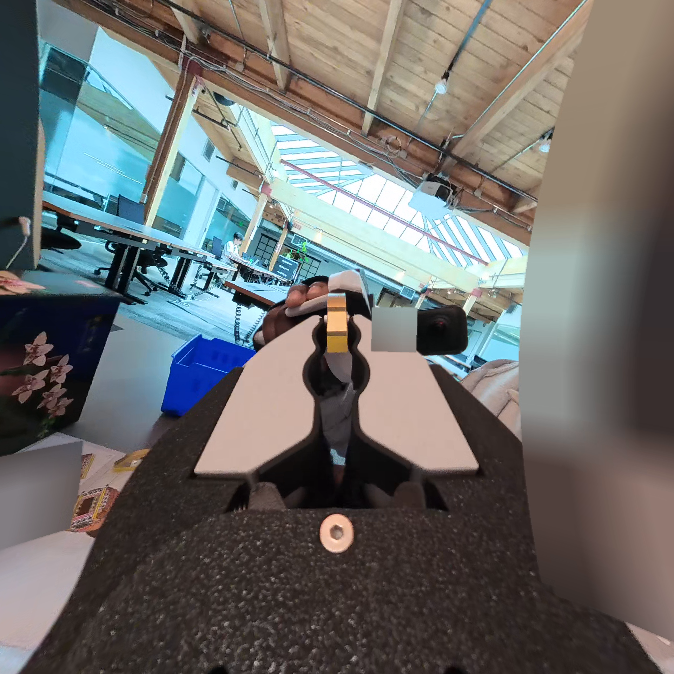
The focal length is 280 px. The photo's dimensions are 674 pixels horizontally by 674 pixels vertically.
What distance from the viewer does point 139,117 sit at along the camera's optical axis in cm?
447.9

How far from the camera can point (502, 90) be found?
9.015 feet

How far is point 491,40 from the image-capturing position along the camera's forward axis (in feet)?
7.784

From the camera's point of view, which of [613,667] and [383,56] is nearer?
[613,667]

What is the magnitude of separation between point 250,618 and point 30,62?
57.8 centimetres

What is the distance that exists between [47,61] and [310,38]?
11.949 ft

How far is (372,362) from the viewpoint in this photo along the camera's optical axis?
0.095 meters

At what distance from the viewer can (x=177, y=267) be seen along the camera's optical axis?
3992mm

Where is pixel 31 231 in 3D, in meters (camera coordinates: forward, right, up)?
(0.365, -0.394, 0.137)

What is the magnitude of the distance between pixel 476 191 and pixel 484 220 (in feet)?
1.431

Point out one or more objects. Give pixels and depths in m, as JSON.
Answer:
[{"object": "pale grey table", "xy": [138, 368], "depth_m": 0.588}, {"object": "blue plastic bin", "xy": [198, 372], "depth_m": 0.464}]

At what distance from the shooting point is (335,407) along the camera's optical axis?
0.308 metres

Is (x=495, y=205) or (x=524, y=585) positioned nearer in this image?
(x=524, y=585)

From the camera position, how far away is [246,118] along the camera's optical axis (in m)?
4.842

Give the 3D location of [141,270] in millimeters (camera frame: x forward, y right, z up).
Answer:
(3656, -2521, 865)

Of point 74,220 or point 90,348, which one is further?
point 74,220

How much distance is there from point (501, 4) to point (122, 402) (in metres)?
3.458

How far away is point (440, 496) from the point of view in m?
0.059
